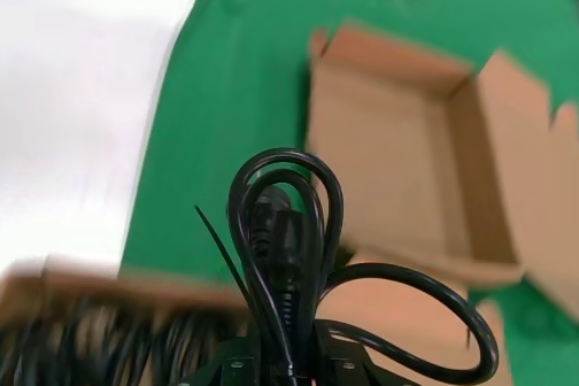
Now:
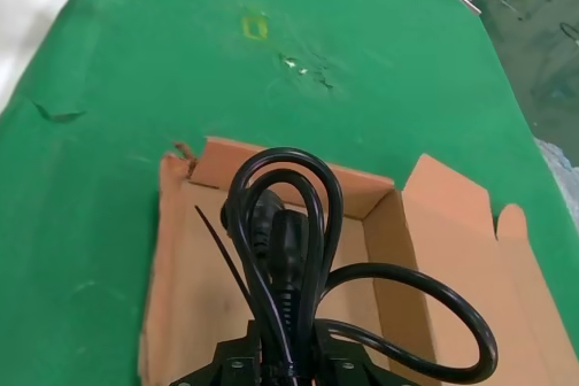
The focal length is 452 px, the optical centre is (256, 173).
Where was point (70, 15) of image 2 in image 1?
out of view
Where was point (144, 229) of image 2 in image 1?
[293, 88]
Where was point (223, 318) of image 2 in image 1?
[349, 149]
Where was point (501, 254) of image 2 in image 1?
[556, 139]
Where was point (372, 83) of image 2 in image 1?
[455, 3]
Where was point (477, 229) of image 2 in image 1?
[537, 117]
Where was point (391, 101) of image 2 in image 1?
[470, 19]
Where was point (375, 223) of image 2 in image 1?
[456, 101]
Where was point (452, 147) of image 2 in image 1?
[520, 59]
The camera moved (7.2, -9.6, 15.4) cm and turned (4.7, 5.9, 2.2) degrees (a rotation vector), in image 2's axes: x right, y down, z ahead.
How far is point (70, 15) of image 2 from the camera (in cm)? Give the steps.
Same point in image 1: out of view, so can't triangulate
Estimated depth ≈ 39.7 cm
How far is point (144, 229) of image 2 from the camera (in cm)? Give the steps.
Same point in image 1: (293, 88)
Lens distortion: small
With the camera's turn undone = (293, 88) rotated by (-4.7, -5.9, -2.2) degrees = (244, 126)
Disparity in y = 126 − 229 = -103 px
Pixels from centre = 126 − 173 = -47 px
Depth = (focal length × move down − pixels from centre × move ahead) ÷ disparity = (452 × (-9.6) − (-47) × 15.4) ÷ (-103) = (-4339.2 − (-723.8)) ÷ (-103) = -3615.4 ÷ (-103) = 35.1 cm
